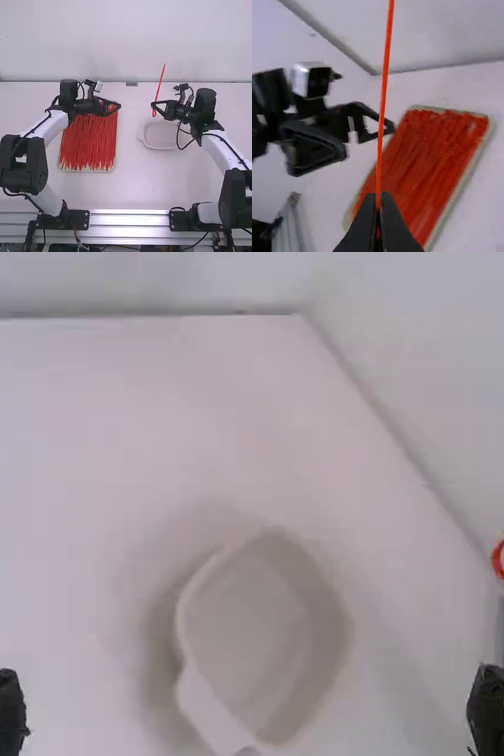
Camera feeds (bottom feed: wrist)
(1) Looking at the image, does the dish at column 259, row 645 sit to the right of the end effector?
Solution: yes
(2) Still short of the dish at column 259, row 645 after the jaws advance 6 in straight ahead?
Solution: yes
